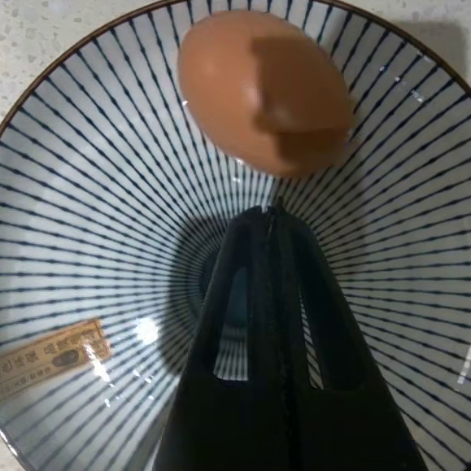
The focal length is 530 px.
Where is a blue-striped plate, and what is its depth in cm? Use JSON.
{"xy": [59, 242], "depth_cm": 18.1}
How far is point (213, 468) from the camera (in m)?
0.071
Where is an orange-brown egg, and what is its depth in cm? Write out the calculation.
Pixel: (262, 93)
Edges: (180, 46), (348, 137)
Span in the image = sqrt((348 - 180)**2 + (137 - 46)**2) = 191 px
Physical span ~ 5.8 cm
Depth = focal length * physical span / span in the image = 530 * 5.8 / 191 = 16.1 cm
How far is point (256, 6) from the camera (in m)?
0.166
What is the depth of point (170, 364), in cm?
18.6
